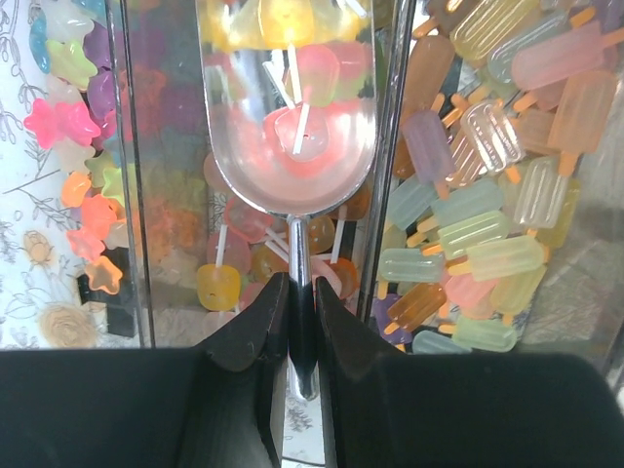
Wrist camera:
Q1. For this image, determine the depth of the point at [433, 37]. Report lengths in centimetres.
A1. 13.9 cm.

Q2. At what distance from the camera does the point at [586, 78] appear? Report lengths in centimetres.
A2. 13.2 cm.

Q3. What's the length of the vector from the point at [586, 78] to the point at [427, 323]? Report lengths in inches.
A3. 4.6 in.

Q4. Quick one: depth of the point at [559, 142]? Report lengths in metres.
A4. 0.141 m.

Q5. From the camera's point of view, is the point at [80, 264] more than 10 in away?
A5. No.

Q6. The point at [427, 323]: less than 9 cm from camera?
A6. No.

